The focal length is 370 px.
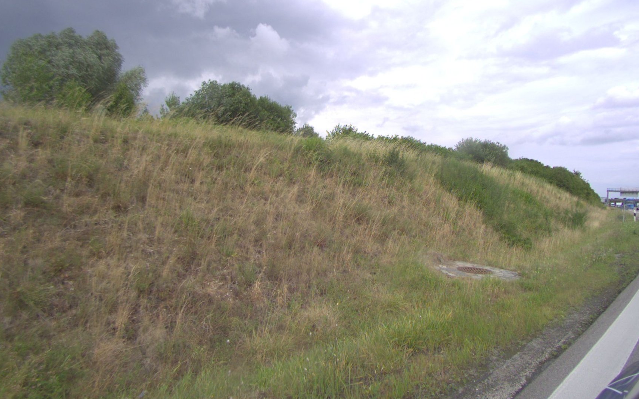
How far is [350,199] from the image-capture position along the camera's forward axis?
10683 millimetres

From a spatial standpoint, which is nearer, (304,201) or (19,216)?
(19,216)

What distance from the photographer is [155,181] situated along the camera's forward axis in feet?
24.0

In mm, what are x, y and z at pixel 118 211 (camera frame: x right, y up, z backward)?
(-3370, -191, -6220)

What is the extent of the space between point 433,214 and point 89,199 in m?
10.2

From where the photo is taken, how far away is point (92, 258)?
17.3ft

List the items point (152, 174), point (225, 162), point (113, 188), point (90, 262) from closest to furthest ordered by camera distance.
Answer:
point (90, 262) → point (113, 188) → point (152, 174) → point (225, 162)

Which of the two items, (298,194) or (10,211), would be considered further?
(298,194)

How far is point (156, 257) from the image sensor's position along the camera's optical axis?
19.0 feet

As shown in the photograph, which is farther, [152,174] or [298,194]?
[298,194]

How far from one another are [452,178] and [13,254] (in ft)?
53.4

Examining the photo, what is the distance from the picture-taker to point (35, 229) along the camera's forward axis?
507 centimetres

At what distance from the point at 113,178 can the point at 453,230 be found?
9815 millimetres

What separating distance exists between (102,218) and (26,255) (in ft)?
3.96

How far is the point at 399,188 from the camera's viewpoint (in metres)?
13.1

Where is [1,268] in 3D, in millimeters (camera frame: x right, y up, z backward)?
(-3886, -809, -4525)

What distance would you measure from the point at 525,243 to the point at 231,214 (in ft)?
37.6

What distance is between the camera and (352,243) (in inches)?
329

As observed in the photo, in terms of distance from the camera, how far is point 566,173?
184 ft

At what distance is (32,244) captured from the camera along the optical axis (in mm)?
4959

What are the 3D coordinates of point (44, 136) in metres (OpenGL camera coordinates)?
(-5.18, 1.15, -7.02)

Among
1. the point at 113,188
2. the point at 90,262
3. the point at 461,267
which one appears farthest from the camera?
the point at 461,267

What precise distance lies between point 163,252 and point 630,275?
31.0 ft
